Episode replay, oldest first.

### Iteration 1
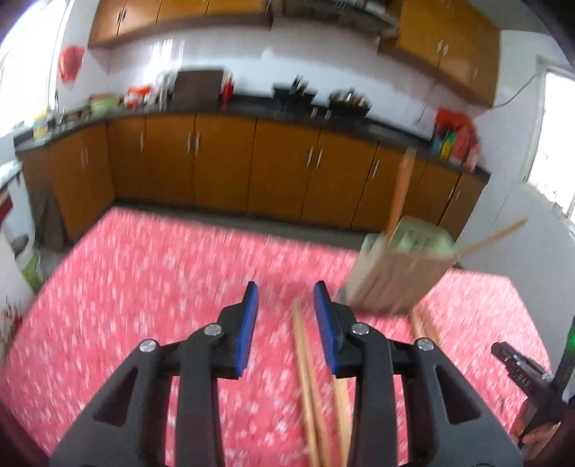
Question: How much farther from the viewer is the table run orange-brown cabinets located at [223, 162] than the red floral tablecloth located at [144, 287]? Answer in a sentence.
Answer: The table run orange-brown cabinets located at [223, 162] are farther from the camera than the red floral tablecloth located at [144, 287] by 1013 mm.


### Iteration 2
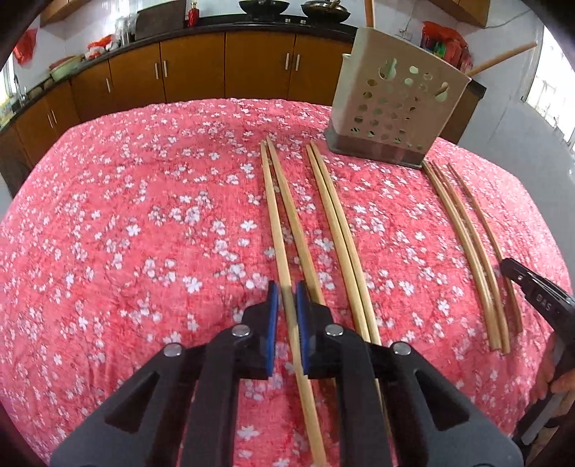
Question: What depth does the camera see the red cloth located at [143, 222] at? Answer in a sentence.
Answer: The red cloth located at [143, 222] sits 145 mm from the camera.

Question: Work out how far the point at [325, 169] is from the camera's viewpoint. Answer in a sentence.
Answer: Relative to the camera, the point at [325, 169] sits at a depth of 195 mm.

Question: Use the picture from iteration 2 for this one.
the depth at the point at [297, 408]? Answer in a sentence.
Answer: The point at [297, 408] sits 89 mm from the camera.


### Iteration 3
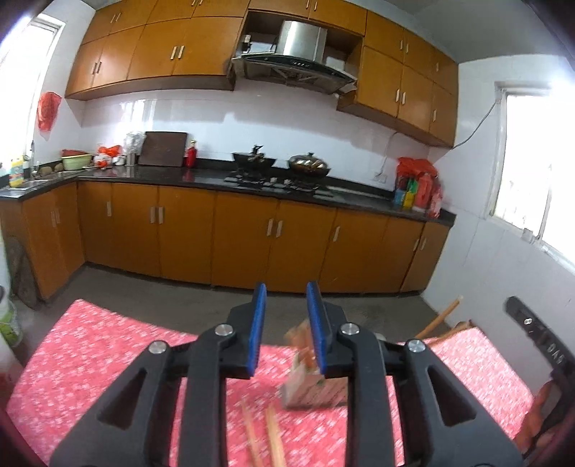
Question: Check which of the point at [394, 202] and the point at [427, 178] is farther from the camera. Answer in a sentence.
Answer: In terms of distance to the camera, between the point at [394, 202] and the point at [427, 178] the larger belongs to the point at [394, 202].

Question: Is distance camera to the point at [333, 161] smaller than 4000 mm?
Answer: yep

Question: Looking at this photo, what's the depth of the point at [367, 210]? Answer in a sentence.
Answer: The point at [367, 210] appears at a camera distance of 1401 mm.

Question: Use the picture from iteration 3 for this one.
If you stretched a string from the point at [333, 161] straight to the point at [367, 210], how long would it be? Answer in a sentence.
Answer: Going straight from the point at [333, 161] to the point at [367, 210] covers 635 mm.


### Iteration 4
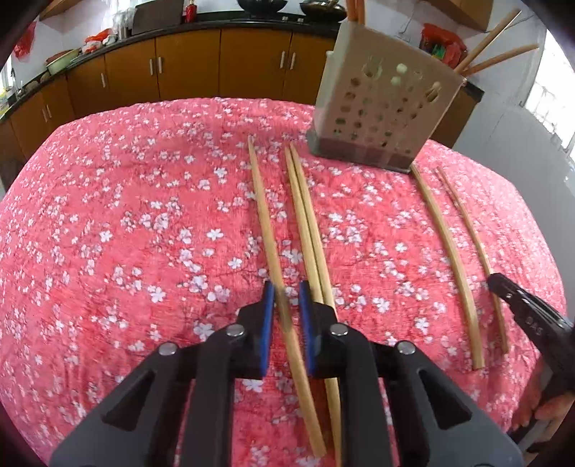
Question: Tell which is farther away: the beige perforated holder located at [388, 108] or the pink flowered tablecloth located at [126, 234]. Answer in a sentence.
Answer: Between the beige perforated holder located at [388, 108] and the pink flowered tablecloth located at [126, 234], the greater distance from the camera belongs to the beige perforated holder.

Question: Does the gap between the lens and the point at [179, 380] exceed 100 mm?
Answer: nope

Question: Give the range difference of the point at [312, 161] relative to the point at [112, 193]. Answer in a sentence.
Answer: Seen from the camera, the point at [312, 161] lies further off than the point at [112, 193] by about 61 mm.


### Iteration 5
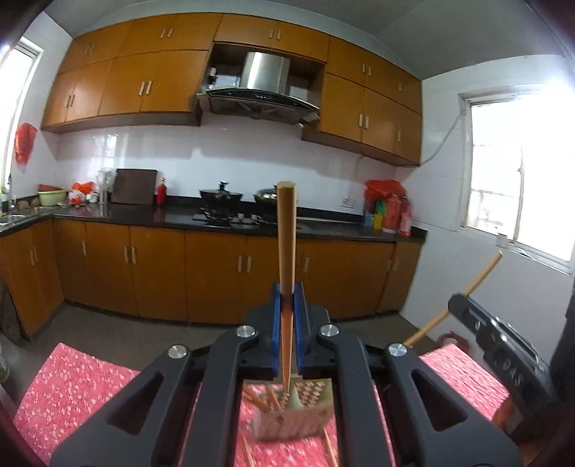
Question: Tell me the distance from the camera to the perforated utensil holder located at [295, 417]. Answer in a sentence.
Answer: From the viewpoint of this photo, the perforated utensil holder located at [295, 417] is 235 mm away.

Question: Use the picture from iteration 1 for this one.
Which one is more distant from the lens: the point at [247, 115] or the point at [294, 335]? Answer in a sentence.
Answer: Of the pair the point at [247, 115] and the point at [294, 335], the one farther out is the point at [247, 115].

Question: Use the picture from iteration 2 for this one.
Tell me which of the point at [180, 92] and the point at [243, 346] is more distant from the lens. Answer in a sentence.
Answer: Of the point at [180, 92] and the point at [243, 346], the one farther from the camera is the point at [180, 92].


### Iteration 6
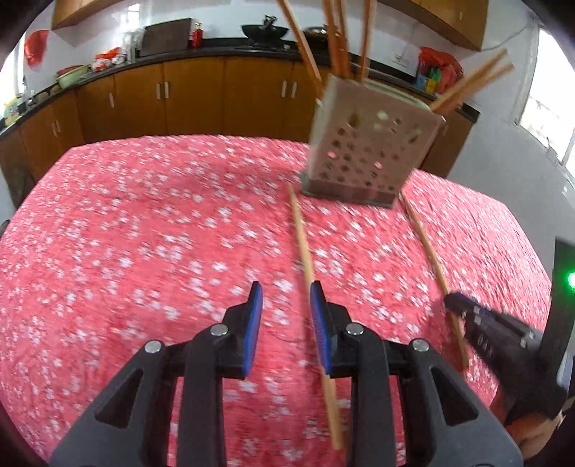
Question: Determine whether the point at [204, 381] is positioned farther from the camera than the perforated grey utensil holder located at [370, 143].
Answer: nope

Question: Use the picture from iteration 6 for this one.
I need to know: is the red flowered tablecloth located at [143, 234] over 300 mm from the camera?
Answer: nope

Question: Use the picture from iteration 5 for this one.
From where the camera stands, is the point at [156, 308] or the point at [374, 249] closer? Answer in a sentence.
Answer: In the depth comparison of the point at [156, 308] and the point at [374, 249], the closer one is the point at [156, 308].

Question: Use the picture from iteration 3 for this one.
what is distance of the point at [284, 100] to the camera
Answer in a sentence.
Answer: The depth of the point at [284, 100] is 1573 mm.

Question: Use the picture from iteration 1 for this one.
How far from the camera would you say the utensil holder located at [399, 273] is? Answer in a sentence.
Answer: The depth of the utensil holder located at [399, 273] is 253 mm.

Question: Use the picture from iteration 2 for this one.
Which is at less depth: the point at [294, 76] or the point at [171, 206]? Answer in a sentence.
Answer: Depth-wise, of the point at [294, 76] and the point at [171, 206], the nearer is the point at [171, 206].

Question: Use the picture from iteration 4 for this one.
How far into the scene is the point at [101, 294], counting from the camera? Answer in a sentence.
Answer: The camera depth at the point at [101, 294] is 104 mm.

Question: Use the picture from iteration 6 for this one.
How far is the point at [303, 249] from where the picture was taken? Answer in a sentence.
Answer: Looking through the camera, the point at [303, 249] is about 200 mm away.

